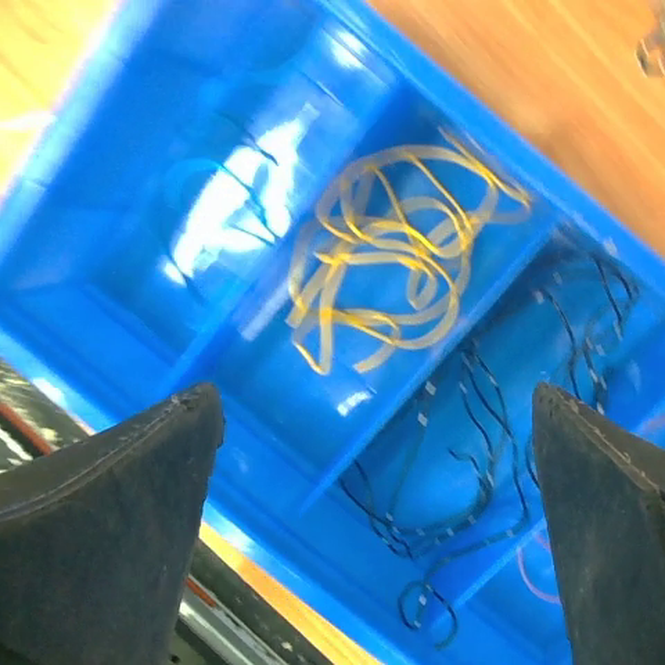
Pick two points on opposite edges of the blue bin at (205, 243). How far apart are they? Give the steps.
Real size ~ 19.7 cm
Edges: (263, 565), (581, 191)
Size in the image = sqrt((581 - 263)**2 + (565 - 191)**2) = 491 px
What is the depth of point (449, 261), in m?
0.294
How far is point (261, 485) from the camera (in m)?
0.286
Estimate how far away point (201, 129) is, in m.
0.298
